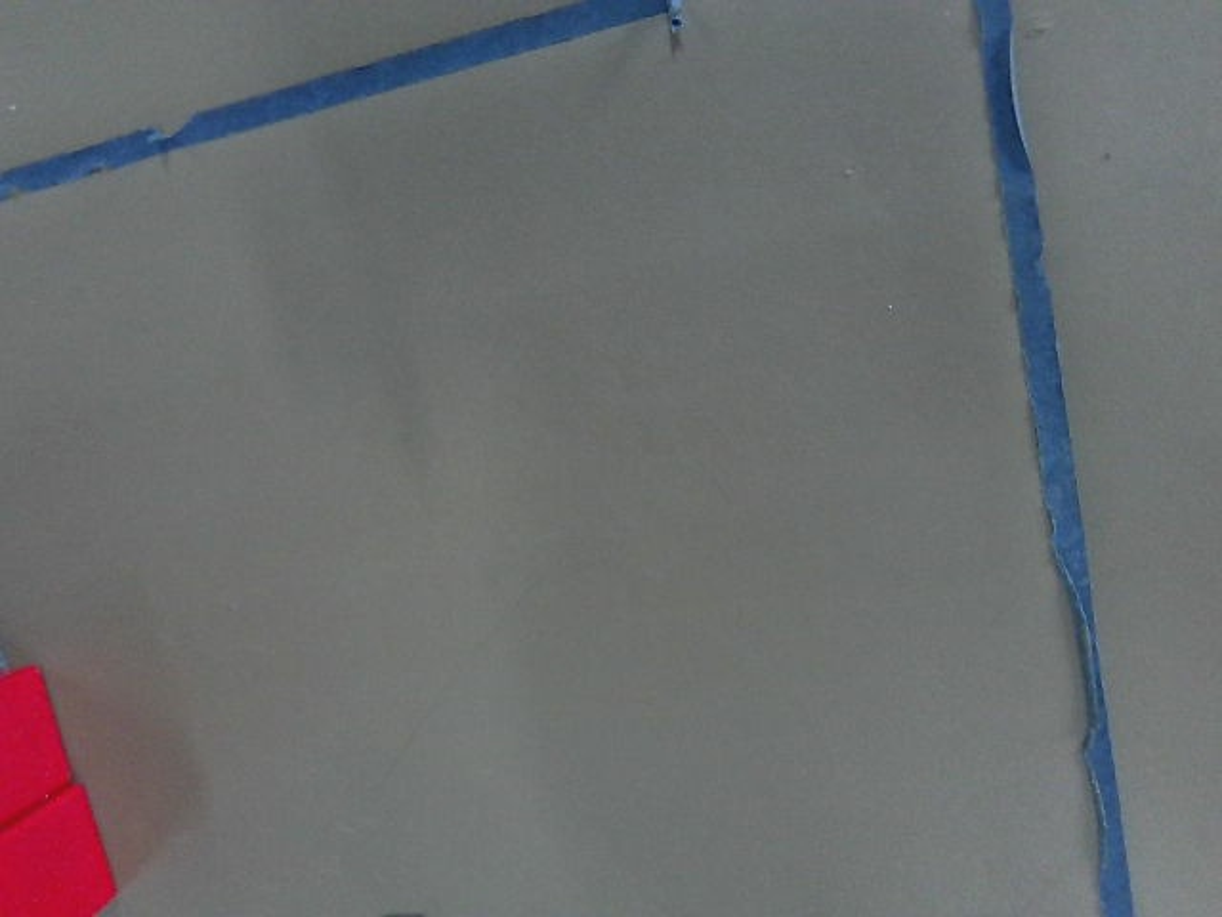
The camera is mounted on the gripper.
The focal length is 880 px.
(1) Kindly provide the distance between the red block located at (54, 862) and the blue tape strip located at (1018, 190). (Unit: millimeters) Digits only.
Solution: 413
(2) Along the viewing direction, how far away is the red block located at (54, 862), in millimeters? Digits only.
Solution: 333
